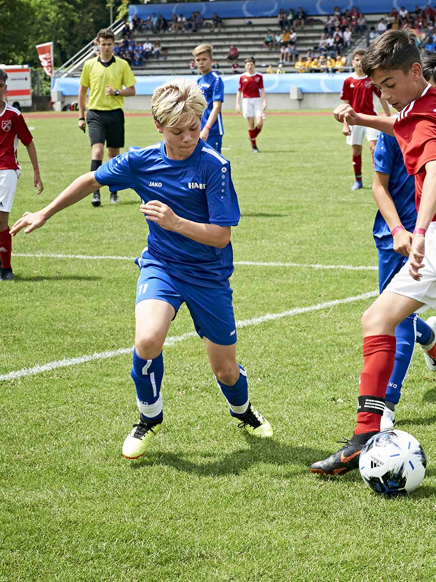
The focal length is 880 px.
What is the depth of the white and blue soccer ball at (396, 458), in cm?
399.6
